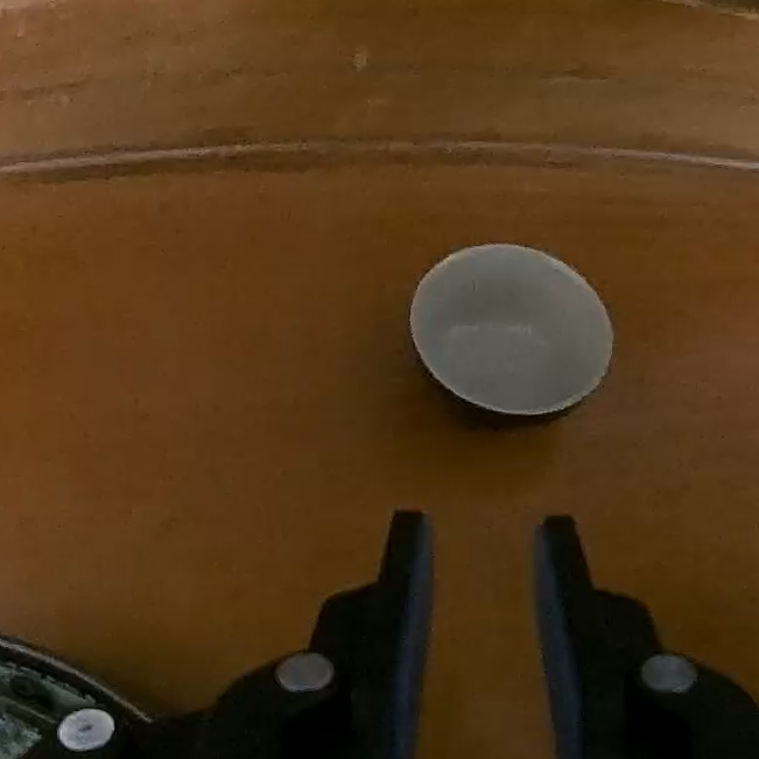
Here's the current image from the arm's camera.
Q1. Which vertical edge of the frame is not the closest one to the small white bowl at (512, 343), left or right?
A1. left

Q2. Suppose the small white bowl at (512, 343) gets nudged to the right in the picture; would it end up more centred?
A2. no

